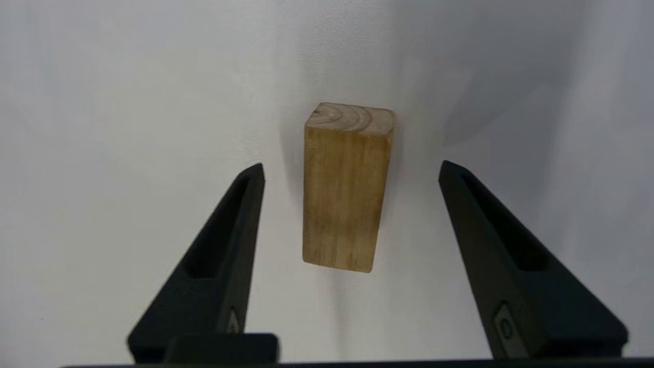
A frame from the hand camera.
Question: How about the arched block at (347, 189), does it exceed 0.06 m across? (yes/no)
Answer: no

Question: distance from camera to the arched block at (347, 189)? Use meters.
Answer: Looks like 0.110 m.

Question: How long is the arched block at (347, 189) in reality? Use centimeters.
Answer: I'd put the arched block at (347, 189) at 6.2 cm.

